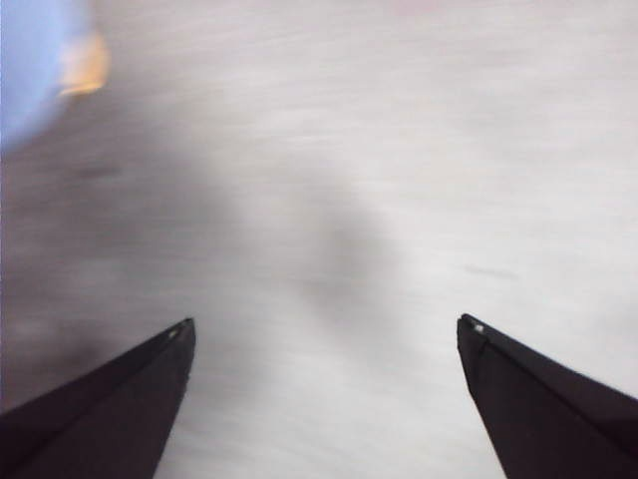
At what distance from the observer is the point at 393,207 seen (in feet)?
0.668

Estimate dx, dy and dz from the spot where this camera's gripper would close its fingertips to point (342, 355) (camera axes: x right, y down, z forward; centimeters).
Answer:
(0.7, 2.0, 5.0)

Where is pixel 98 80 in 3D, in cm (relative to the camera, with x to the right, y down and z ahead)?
(-8.7, -6.1, 17.3)

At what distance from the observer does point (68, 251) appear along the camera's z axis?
6.20 inches

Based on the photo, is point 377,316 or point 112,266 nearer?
point 112,266

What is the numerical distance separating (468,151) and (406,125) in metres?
0.035

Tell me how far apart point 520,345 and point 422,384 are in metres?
0.089

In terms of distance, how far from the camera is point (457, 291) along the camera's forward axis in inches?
8.10

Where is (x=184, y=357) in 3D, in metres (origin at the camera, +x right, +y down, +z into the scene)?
(-0.038, 0.032, 0.122)

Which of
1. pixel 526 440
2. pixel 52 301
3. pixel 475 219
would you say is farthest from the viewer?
pixel 475 219

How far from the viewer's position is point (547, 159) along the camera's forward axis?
9.41 inches

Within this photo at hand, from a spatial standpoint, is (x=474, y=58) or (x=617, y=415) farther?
(x=474, y=58)

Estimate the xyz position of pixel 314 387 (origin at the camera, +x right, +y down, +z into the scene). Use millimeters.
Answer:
(-5, 57, 176)

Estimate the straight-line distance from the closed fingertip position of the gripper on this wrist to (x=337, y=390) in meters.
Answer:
0.057

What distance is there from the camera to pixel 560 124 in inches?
9.73

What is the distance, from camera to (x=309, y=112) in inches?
7.86

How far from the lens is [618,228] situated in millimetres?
246

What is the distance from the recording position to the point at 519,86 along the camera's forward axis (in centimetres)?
24.3

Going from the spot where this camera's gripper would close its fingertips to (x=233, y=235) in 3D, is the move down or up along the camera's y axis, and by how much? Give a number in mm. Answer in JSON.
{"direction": "up", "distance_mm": 29}

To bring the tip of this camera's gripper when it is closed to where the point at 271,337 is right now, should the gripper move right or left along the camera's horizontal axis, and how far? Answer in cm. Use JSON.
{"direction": "left", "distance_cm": 2.1}

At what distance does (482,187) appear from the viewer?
0.222 m

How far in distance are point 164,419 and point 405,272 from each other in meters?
0.118

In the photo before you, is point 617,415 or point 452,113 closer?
point 617,415

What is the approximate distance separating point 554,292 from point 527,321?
0.075 ft

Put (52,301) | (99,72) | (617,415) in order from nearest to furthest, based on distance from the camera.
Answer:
(617,415)
(52,301)
(99,72)

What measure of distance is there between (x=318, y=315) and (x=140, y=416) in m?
0.091
